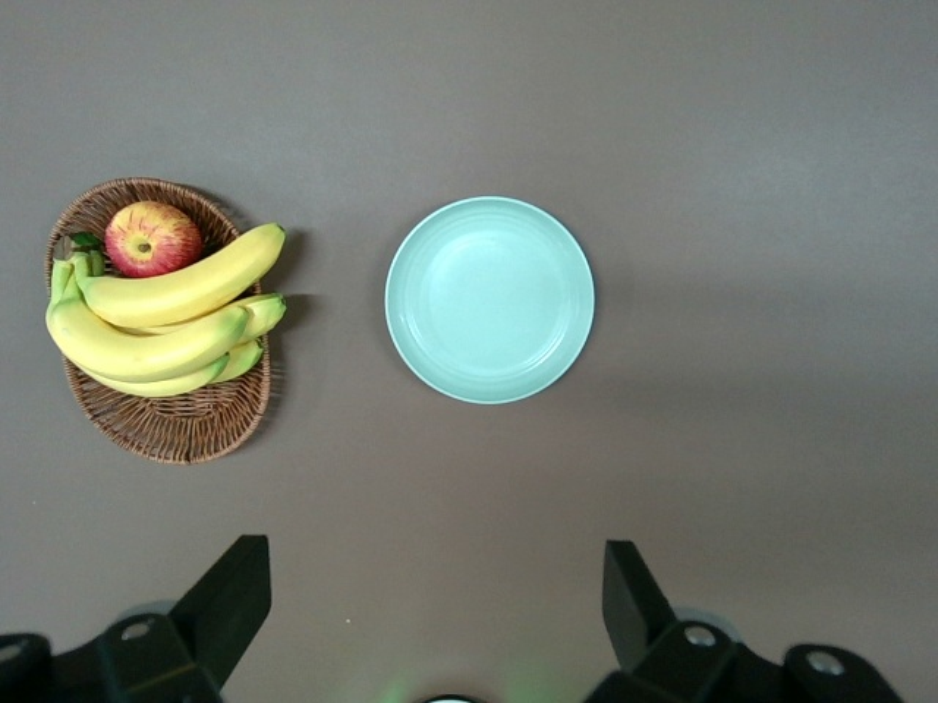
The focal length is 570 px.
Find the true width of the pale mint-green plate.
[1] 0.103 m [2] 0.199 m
[2]
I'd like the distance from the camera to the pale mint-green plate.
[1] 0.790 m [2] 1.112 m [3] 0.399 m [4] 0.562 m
[4]
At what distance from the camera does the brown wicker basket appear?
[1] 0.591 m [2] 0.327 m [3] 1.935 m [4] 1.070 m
[1]
